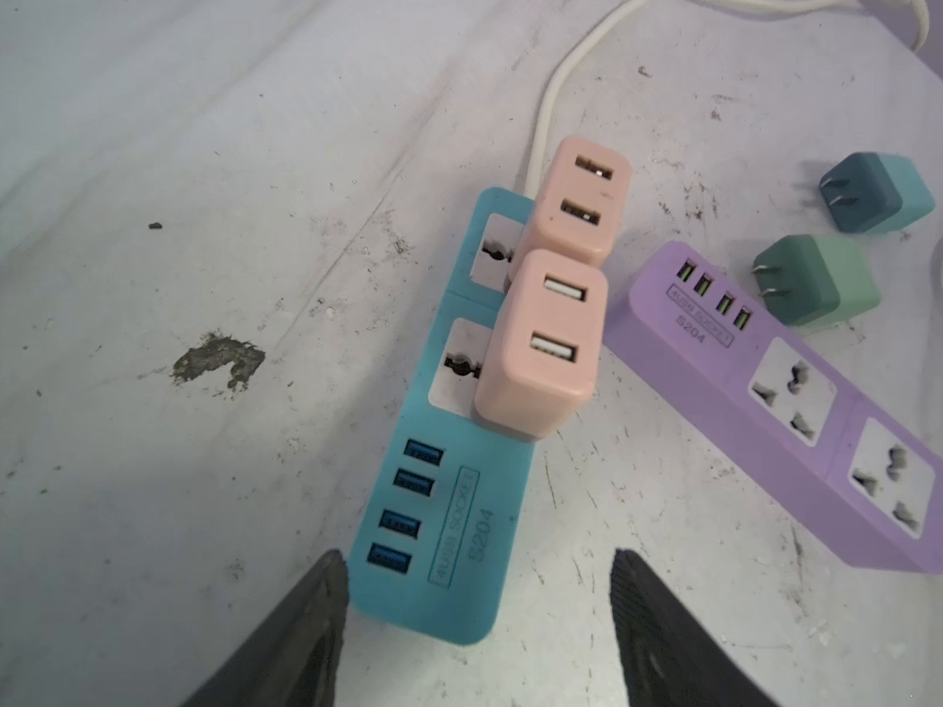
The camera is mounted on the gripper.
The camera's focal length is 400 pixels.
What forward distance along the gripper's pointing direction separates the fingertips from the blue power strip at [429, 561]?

21 millimeters

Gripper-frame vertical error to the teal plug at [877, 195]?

up 58 millimeters

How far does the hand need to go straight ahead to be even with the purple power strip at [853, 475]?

62 millimeters

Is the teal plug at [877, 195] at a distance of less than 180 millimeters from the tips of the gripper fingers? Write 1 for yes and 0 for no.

0

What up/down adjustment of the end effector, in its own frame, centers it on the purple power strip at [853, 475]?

down 30 millimeters

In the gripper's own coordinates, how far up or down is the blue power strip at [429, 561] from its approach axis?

down 23 millimeters

